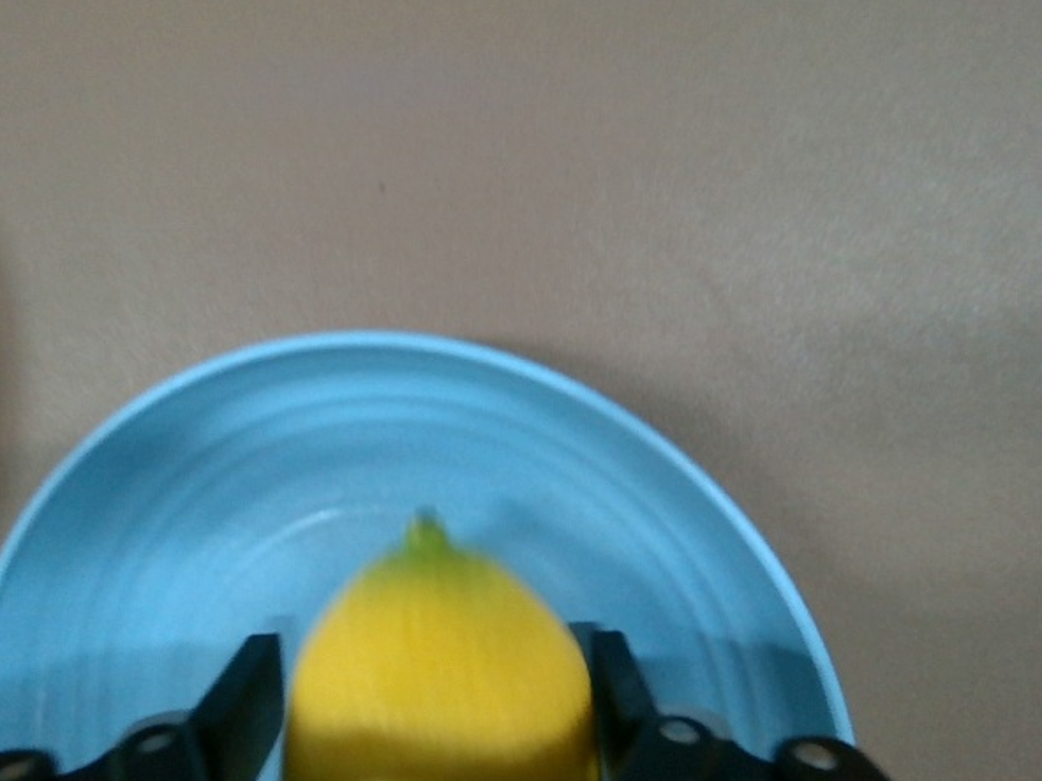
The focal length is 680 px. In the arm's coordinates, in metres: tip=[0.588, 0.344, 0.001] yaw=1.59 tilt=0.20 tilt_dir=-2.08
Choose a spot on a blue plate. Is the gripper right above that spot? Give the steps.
Blue plate: at (161, 508)
Going straight down, the gripper lands at: (437, 653)
Offset right in the picture: about -0.067 m
Offset up in the picture: about 0.035 m
Picture right, in the arm's axes = (cos(yaw), sin(yaw)) = (cos(1.59), sin(1.59)) = (-0.019, 1.000)
Picture up, in the arm's axes = (-sin(yaw), cos(yaw)) = (-1.000, -0.019)
Move = offset right * picture right + offset up * picture up = -0.067 * (-0.019, 1.000) + 0.035 * (-1.000, -0.019) = (-0.034, -0.068) m
Target = tip + move = (0.588, 0.344) + (-0.034, -0.068) = (0.554, 0.276) m
Length of the move = sqrt((-0.034)^2 + (-0.068)^2) = 0.076 m
Lined up (within 0.02 m)? 0.076 >= 0.02, so no
